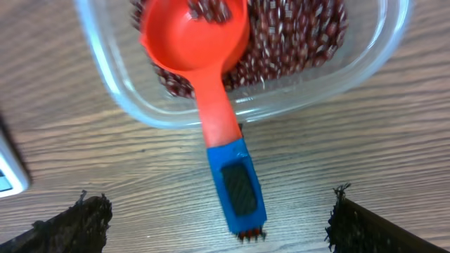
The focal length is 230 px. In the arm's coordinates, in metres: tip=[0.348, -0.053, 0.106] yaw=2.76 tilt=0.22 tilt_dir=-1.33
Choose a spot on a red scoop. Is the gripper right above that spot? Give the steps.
Red scoop: at (195, 48)
Going straight down, the gripper lands at: (228, 183)
Offset right in the image ≈ -0.030 m
Offset up in the image ≈ 0.070 m
Image right, in the arm's axes = (cos(yaw), sin(yaw)) = (cos(2.76), sin(2.76)) = (-0.928, 0.372)
Image up, in the arm's axes = (-sin(yaw), cos(yaw)) = (-0.372, -0.928)
Move = offset right * image right + offset up * image up = -0.030 * (-0.928, 0.372) + 0.070 * (-0.372, -0.928) = (0.002, -0.076) m
Goal = tip + move = (0.348, -0.053) + (0.002, -0.076) = (0.350, -0.129) m
Distance to move = sqrt(0.002^2 + (-0.076)^2) = 0.076 m
Lined up (within 0.02 m)? 0.076 >= 0.02, so no
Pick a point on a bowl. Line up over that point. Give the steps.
Bowl: at (264, 100)
Going straight down, the gripper lands at: (228, 183)
Offset right in the image ≈ 0.016 m
Offset up in the image ≈ 0.040 m
Image right, in the arm's axes = (cos(yaw), sin(yaw)) = (cos(2.76), sin(2.76)) = (-0.928, 0.372)
Image up, in the arm's axes = (-sin(yaw), cos(yaw)) = (-0.372, -0.928)
Move = offset right * image right + offset up * image up = 0.016 * (-0.928, 0.372) + 0.040 * (-0.372, -0.928) = (-0.030, -0.031) m
Goal = tip + move = (0.348, -0.053) + (-0.030, -0.031) = (0.318, -0.084) m
Distance to move = sqrt((-0.030)^2 + (-0.031)^2) = 0.043 m
Already lined up (within 0.02 m)? 0.043 >= 0.02, so no
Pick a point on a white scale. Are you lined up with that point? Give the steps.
White scale: at (15, 181)
Going straight down, the gripper lands at: (228, 183)
Offset right in the image ≈ -0.232 m
Offset up in the image ≈ -0.059 m
Image right, in the arm's axes = (cos(yaw), sin(yaw)) = (cos(2.76), sin(2.76)) = (-0.928, 0.372)
Image up, in the arm's axes = (-sin(yaw), cos(yaw)) = (-0.372, -0.928)
Move = offset right * image right + offset up * image up = -0.232 * (-0.928, 0.372) + (-0.059) * (-0.372, -0.928) = (0.237, -0.032) m
Goal = tip + move = (0.348, -0.053) + (0.237, -0.032) = (0.585, -0.085) m
Distance to move = sqrt(0.237^2 + (-0.032)^2) = 0.239 m
Lined up (within 0.02 m)? 0.239 >= 0.02, so no
